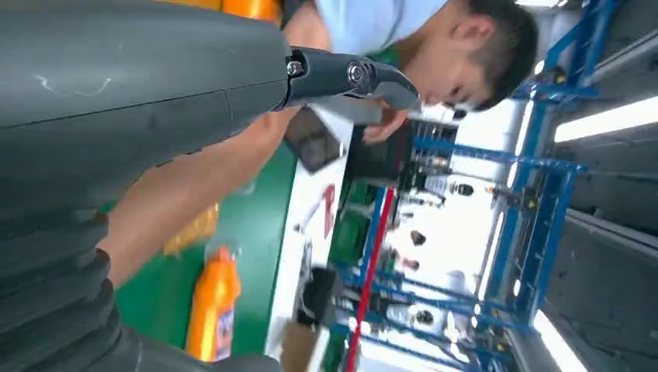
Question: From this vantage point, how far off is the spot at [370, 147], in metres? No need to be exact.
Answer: 1.97 m

